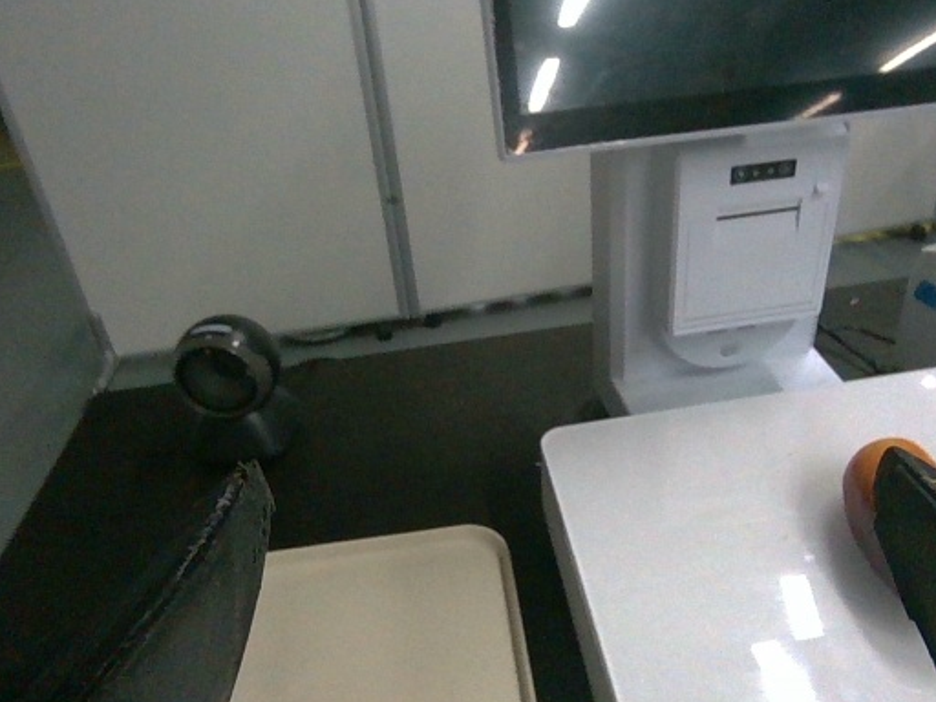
[request] In the end effector frame, what up/down move lines me up with the scale at (721, 571)?
A: 268 mm up B: 268 mm down
[reply] B
[request] Figure out whether the scale at (721, 571) lies left or right of the hand.
A: left B: right
[reply] B
[request] how far till the fingertips are even with the scale at (721, 571)
A: 636 mm B: 220 mm C: 374 mm D: 1082 mm
[reply] B
